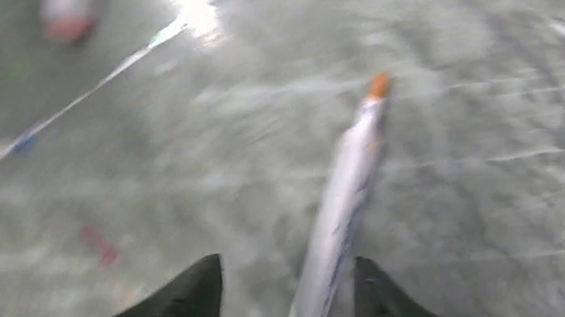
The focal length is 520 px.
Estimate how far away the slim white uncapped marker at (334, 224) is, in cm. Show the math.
Real span ~ 1.3 cm
Edge pixels: (316, 219), (354, 231)
Span in the image = sqrt((354 - 316)**2 + (231 - 219)**2) = 40 px
Depth = focal length * real span / span in the image = 520 * 1.3 / 40 = 16.9 cm
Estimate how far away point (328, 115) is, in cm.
16.5
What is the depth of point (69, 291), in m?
0.205
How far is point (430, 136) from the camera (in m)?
0.163
